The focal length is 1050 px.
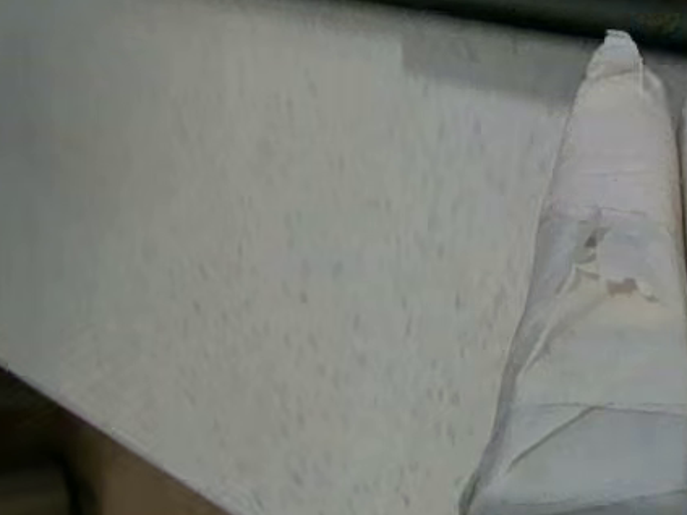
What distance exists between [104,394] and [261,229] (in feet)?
0.370

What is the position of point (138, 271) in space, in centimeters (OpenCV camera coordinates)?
(-7.6, 0.5, 43.7)

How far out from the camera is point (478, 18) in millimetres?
315

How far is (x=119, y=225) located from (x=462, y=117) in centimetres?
18.2

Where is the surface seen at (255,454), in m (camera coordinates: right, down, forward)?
(-0.027, 0.067, 0.381)

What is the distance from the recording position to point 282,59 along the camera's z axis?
0.378 m

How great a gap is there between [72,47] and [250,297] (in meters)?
0.162

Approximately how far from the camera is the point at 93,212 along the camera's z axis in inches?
18.18

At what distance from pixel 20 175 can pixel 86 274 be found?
0.236 ft

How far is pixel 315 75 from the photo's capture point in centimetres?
36.5

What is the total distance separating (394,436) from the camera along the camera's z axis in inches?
13.04

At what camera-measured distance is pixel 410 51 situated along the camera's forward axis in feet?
1.087

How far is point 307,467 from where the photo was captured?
361 millimetres

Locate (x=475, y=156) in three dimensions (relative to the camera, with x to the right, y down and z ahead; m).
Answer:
(0.039, -0.030, 0.310)

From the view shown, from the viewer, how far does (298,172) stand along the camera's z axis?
370 mm

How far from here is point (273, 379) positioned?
37.5cm

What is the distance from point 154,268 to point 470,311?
0.526 feet
